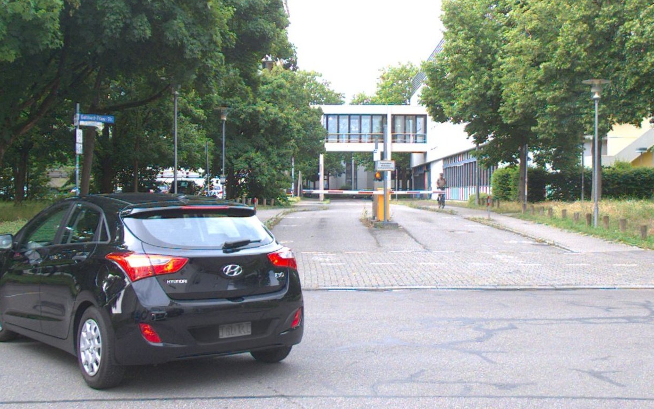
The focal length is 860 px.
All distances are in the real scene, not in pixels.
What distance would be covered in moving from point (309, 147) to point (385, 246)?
34.7 meters

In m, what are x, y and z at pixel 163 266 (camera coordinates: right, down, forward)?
(-1.21, 0.43, 6.39)

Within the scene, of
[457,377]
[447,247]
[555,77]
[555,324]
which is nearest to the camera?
[457,377]

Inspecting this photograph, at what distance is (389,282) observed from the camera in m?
14.7

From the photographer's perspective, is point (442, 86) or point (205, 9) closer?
point (205, 9)

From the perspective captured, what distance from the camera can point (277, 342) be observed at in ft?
21.8

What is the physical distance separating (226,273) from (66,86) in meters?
20.4

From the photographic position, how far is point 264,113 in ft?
154

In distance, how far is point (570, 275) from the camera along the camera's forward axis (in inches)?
614

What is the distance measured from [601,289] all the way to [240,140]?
116 ft

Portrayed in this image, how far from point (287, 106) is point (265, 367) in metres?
48.6

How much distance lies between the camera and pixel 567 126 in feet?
109

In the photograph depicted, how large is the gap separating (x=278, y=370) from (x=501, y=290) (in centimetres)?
757

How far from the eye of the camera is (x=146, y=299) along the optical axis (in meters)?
6.18

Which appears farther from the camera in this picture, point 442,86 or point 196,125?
point 196,125

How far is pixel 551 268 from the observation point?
652 inches

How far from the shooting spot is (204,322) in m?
6.25

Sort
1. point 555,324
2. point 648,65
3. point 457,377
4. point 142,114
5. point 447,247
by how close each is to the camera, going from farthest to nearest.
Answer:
point 142,114
point 648,65
point 447,247
point 555,324
point 457,377

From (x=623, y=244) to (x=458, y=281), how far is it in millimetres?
7965

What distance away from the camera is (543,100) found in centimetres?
3386

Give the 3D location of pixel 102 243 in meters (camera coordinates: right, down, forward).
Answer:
(-1.77, 0.29, 6.81)

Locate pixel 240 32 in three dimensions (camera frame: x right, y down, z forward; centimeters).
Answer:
(-283, -538, 2821)

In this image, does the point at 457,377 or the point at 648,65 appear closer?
the point at 457,377
